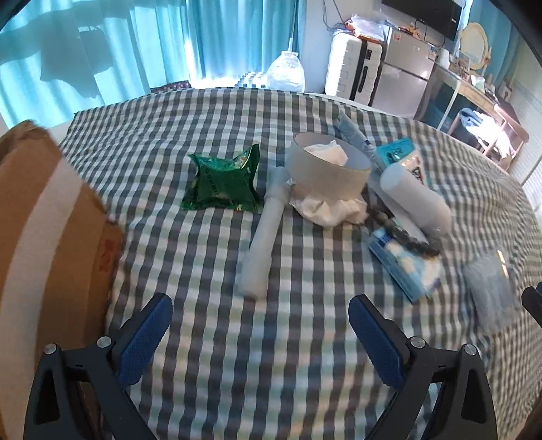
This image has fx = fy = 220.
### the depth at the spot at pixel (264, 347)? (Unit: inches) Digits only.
5.7

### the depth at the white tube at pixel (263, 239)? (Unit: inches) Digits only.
7.2

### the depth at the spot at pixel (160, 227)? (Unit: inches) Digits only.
7.5

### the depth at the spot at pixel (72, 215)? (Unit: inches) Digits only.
4.2

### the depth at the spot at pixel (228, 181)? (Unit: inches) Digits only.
7.6

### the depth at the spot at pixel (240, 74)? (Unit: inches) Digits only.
64.5

